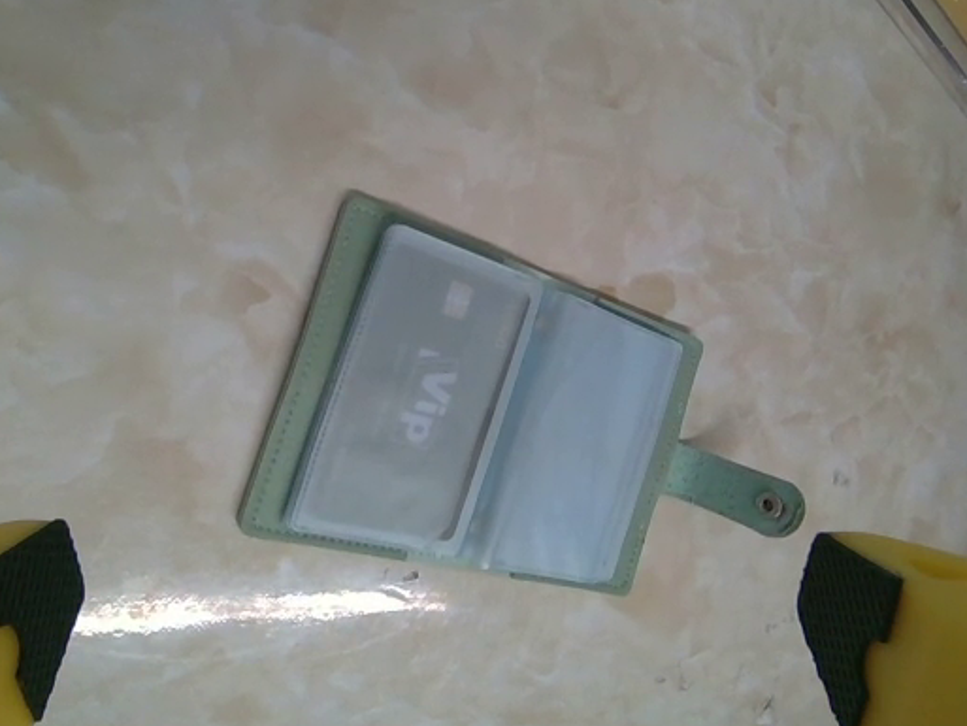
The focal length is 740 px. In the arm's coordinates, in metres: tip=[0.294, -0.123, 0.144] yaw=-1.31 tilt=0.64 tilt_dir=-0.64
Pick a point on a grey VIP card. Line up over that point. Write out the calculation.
Grey VIP card: at (409, 400)
Where the gripper would land: (202, 384)
Offset right in the image ≈ 0.062 m
Offset up in the image ≈ -0.009 m
Image right, in the arm's axes = (cos(yaw), sin(yaw)) = (cos(-1.31), sin(-1.31)) = (0.258, -0.966)
Image up, in the arm's axes = (-sin(yaw), cos(yaw)) = (0.966, 0.258)
Move = offset right · image right + offset up · image up = 0.062 · (0.258, -0.966) + (-0.009) · (0.966, 0.258) = (0.007, -0.062) m
Target = tip + move = (0.294, -0.123) + (0.007, -0.062) = (0.301, -0.185) m
Distance to move = √(0.007² + (-0.062)²) = 0.062 m
Lined up to begin with (within 0.02 m)? 0.062 ≥ 0.02, so no
